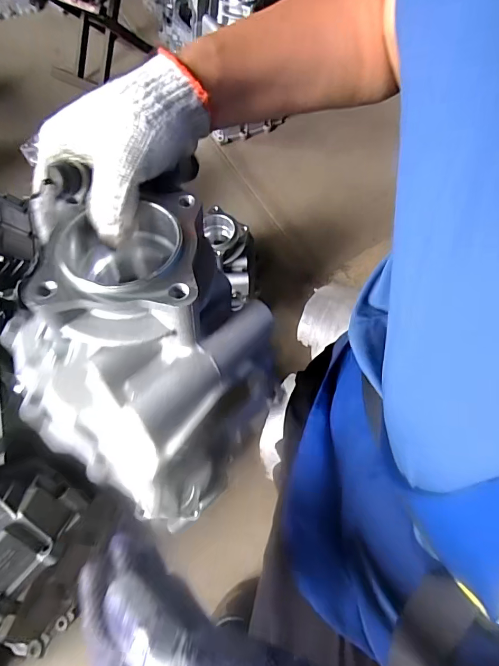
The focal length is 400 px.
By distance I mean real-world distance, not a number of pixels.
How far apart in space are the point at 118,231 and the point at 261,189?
88.3cm

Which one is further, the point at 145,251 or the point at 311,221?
the point at 311,221

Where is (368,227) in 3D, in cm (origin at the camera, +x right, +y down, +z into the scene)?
(33.8, -30.3, 113.0)

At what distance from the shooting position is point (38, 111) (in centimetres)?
113.9

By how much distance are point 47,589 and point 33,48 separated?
4.885 feet

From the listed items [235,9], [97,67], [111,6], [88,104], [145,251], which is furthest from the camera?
[97,67]

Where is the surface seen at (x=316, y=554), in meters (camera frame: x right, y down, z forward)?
(0.054, 0.178, 0.338)

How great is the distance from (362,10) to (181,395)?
0.297 m

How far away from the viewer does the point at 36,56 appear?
1.189 m

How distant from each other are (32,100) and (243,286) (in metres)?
1.025

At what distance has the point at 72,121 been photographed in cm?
22.3

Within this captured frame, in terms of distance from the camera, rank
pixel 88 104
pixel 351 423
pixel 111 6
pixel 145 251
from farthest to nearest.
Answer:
pixel 111 6 → pixel 351 423 → pixel 145 251 → pixel 88 104

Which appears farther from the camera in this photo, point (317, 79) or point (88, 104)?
point (317, 79)

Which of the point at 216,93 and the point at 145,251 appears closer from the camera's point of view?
the point at 216,93

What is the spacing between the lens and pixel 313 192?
107.4 cm

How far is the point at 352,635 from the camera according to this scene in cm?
33.4

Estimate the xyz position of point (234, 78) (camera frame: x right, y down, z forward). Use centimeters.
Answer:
(-0.9, -16.0, 23.8)

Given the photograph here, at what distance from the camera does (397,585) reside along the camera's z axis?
28.8cm

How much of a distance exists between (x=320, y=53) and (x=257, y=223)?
2.703 ft

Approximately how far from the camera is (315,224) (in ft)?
3.650

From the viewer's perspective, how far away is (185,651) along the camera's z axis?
212 mm

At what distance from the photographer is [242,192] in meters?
1.036

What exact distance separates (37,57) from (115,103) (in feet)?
4.486
